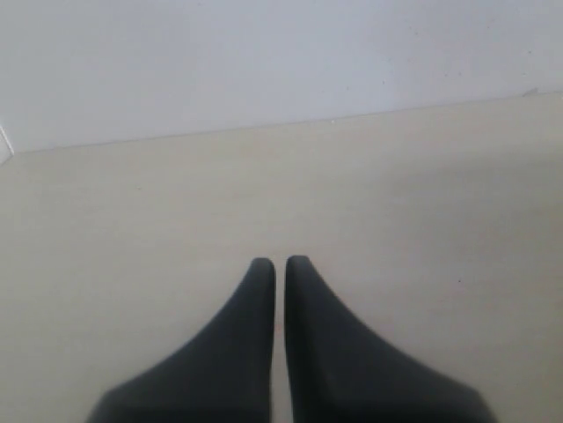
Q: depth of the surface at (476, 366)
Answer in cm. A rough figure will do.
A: 30 centimeters
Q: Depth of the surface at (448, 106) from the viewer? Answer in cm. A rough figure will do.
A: 67 centimeters
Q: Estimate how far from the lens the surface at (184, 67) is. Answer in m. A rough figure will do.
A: 0.64 meters
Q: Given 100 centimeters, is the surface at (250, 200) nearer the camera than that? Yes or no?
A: Yes
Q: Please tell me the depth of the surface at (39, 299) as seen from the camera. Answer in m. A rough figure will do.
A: 0.41 meters
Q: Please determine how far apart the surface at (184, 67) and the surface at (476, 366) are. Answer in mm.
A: 530 millimeters
